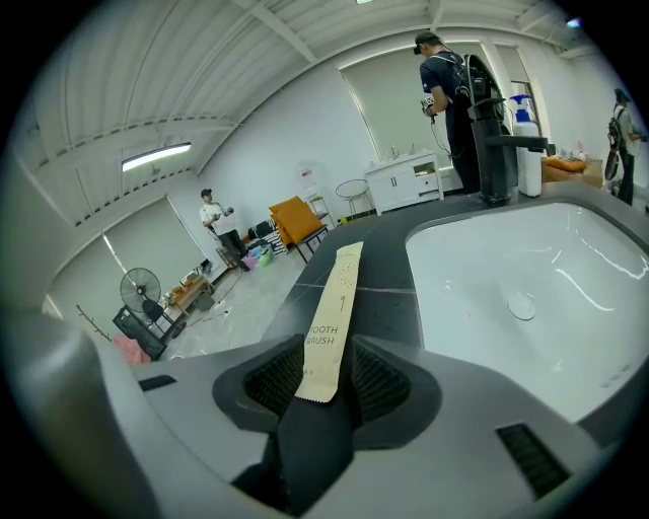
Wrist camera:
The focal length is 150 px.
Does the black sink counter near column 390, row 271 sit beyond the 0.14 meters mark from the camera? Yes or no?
yes
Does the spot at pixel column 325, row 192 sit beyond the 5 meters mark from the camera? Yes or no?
no
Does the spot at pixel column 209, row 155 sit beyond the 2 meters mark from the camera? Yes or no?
yes
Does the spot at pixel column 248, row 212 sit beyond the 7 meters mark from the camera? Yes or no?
no
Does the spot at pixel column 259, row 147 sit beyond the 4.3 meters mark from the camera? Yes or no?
no
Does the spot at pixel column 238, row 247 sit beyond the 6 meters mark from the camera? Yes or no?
no
